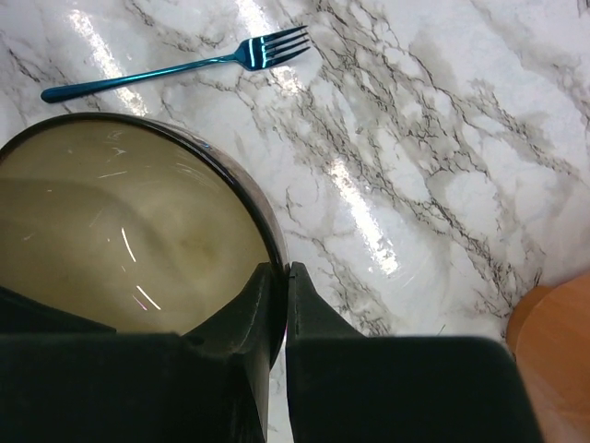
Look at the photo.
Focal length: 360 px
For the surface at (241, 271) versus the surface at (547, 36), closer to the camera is the surface at (241, 271).
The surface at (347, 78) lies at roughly 29.2 cm from the camera.
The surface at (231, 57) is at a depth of 28.2 cm.
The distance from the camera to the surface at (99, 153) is 15.2 cm.
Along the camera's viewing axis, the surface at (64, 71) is 28.2 cm out.
